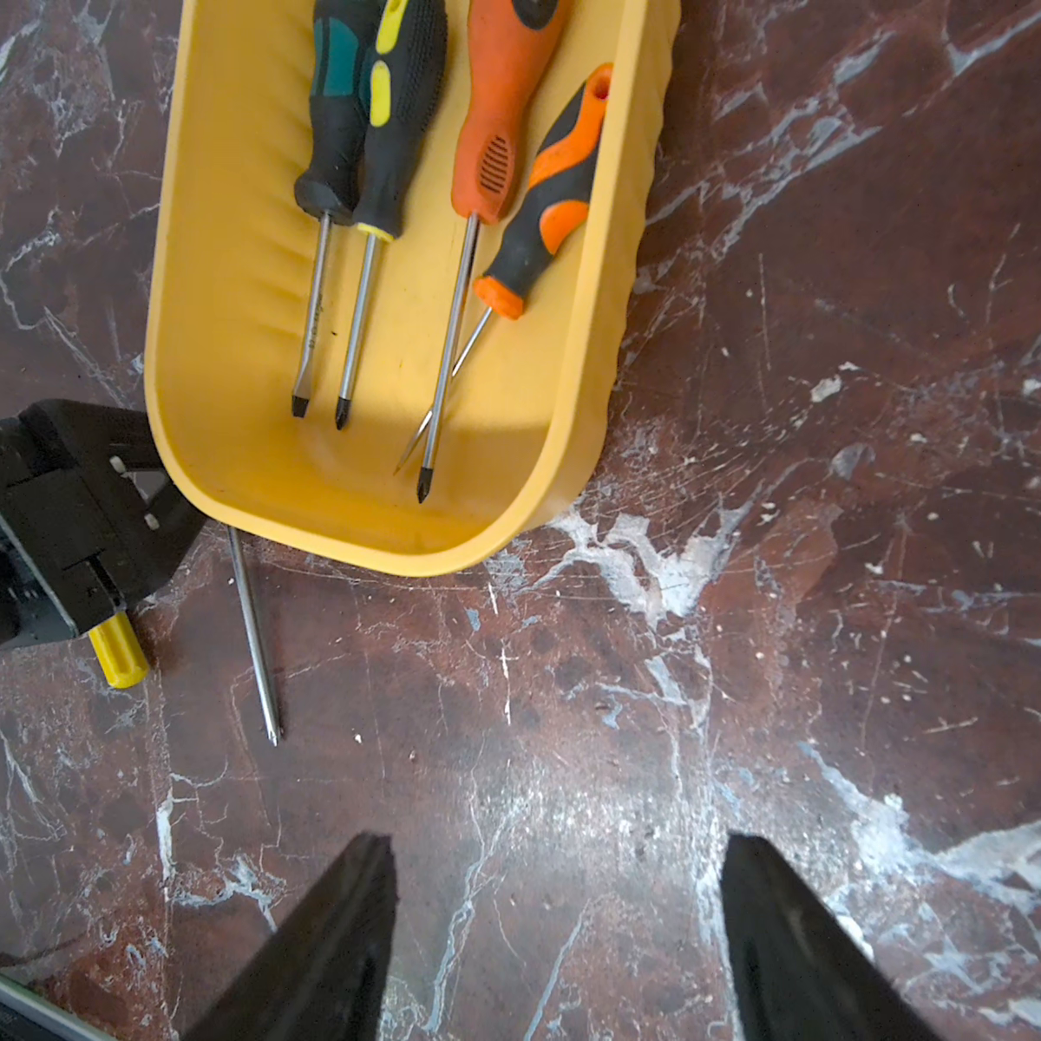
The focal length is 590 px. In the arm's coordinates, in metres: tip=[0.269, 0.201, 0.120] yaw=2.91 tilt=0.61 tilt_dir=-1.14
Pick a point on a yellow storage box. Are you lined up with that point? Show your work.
Yellow storage box: at (228, 271)
Going straight down, the gripper lands at: (689, 685)
Offset right in the image ≈ -0.163 m
Offset up in the image ≈ 0.139 m
Image right, in the arm's axes = (cos(yaw), sin(yaw)) = (cos(2.91), sin(2.91)) = (-0.973, 0.230)
Image up, in the arm's axes = (-sin(yaw), cos(yaw)) = (-0.230, -0.973)
Move = offset right × image right + offset up × image up = -0.163 × (-0.973, 0.230) + 0.139 × (-0.230, -0.973) = (0.127, -0.173) m
Target = tip + move = (0.269, 0.201) + (0.127, -0.173) = (0.396, 0.028) m
Distance to move = √(0.127² + (-0.173)²) = 0.215 m
Lined up (within 0.02 m)? 0.215 ≥ 0.02, so no
